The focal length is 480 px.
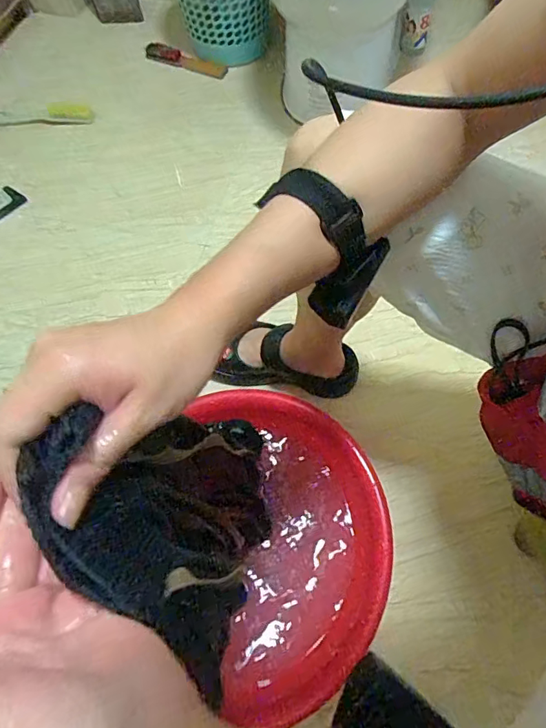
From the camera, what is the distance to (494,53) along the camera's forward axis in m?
0.249

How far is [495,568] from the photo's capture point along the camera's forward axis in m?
0.691

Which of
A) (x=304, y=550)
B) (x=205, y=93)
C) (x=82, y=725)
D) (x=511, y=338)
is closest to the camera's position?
(x=82, y=725)

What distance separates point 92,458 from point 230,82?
1103 mm

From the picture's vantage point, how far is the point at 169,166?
1015 mm

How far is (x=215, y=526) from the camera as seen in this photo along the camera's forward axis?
2.183ft

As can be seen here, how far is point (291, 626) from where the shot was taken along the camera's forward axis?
2.018ft

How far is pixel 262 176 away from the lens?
973 mm

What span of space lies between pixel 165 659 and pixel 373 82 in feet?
4.115

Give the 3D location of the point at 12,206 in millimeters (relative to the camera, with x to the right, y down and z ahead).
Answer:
(-498, -312, 959)

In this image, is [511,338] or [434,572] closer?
[511,338]

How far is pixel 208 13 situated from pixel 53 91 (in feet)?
1.316

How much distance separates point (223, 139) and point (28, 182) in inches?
15.80

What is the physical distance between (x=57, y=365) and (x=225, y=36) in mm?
1091

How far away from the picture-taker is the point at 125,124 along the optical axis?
105.7 cm

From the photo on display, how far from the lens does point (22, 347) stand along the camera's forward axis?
2.828 feet

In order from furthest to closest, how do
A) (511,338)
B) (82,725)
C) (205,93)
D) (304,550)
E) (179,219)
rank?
(205,93) > (179,219) > (304,550) > (511,338) > (82,725)

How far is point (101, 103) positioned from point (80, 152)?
0.156 metres

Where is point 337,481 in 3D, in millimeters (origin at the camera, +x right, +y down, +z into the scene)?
(95, 160, 695)

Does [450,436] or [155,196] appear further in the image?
[155,196]

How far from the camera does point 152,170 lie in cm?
101.2

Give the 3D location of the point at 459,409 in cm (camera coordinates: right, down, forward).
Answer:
(30.9, 7.2, 77.5)

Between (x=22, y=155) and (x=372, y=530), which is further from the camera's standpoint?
(x=22, y=155)
